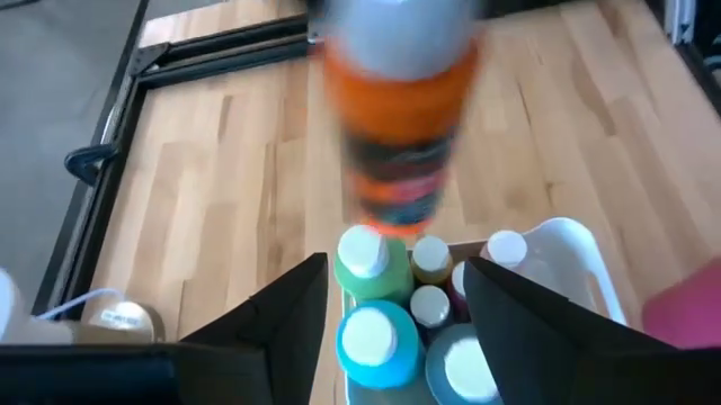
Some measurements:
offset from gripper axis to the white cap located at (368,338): Left 8 mm and down 74 mm.
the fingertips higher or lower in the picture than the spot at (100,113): Lower.
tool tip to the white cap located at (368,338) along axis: 57 mm.
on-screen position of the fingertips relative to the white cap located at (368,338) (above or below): Above.
